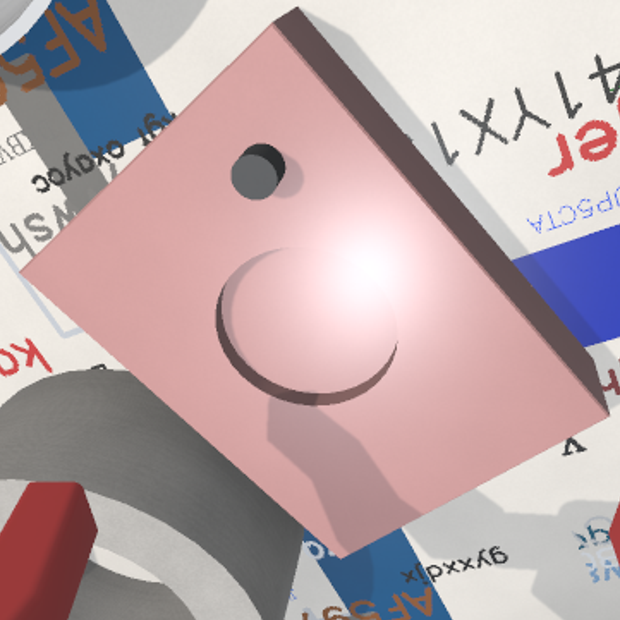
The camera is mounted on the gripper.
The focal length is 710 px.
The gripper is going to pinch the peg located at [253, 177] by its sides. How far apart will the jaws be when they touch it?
1.0 cm
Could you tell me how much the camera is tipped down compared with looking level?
58°
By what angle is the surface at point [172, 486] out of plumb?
0°
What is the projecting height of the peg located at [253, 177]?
0.8 cm
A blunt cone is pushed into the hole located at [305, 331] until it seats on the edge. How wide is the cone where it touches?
4.5 cm
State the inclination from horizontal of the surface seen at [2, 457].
90°
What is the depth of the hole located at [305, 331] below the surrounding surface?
0.5 cm
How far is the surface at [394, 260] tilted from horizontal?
0°
